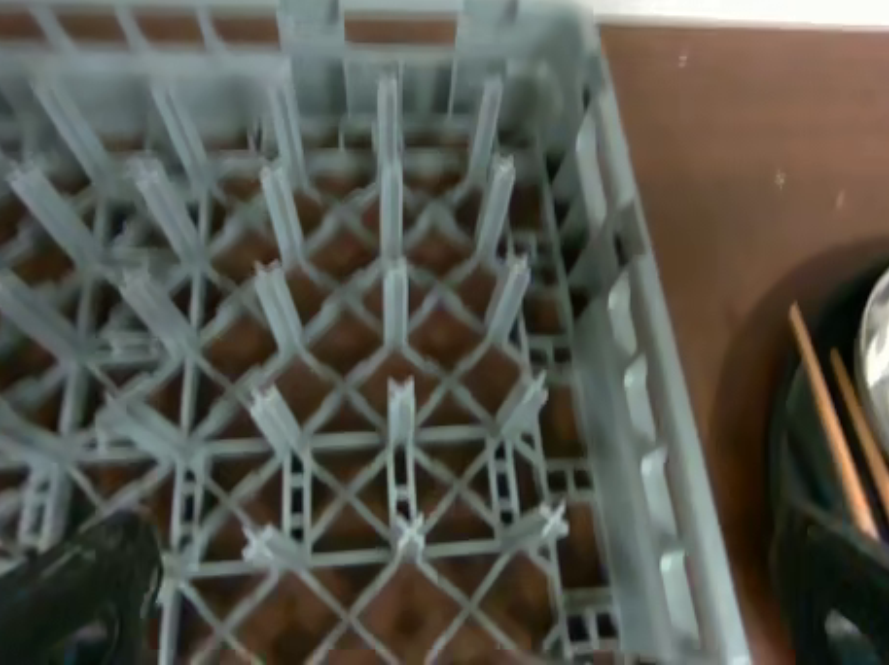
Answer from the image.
How far are you from the grey rack at (107, 372)? Measure from the fingertips. Use inches. Format: JSON
=> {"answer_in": 11}
